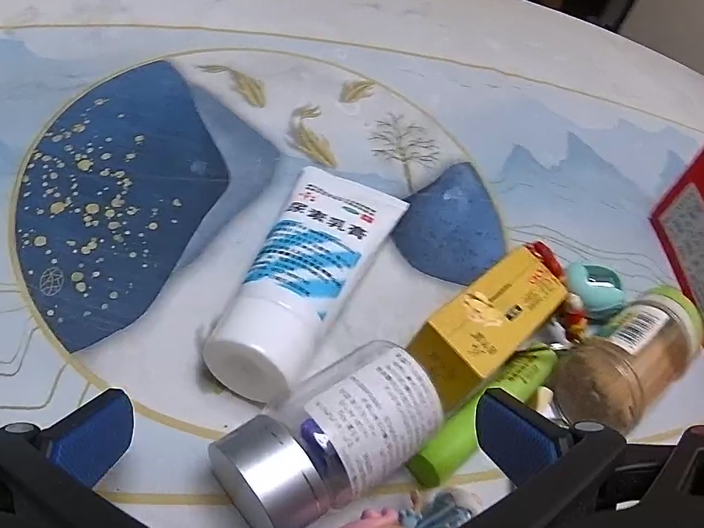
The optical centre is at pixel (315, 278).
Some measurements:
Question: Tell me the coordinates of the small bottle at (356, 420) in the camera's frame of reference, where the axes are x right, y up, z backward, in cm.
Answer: 1.5, -4.5, -15.3

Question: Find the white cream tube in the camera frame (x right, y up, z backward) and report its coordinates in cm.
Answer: 1.1, 1.8, -22.5

